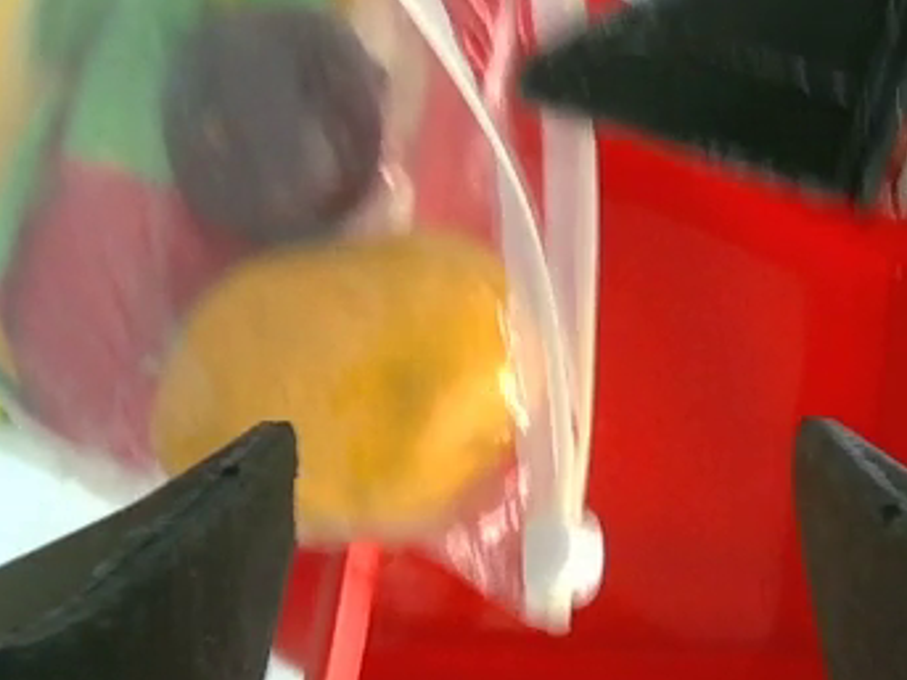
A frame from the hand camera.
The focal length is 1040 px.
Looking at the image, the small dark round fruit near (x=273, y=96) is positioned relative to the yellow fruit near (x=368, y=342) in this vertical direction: up.
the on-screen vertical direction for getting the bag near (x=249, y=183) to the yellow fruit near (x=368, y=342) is down
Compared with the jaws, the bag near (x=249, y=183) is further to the left in the image.
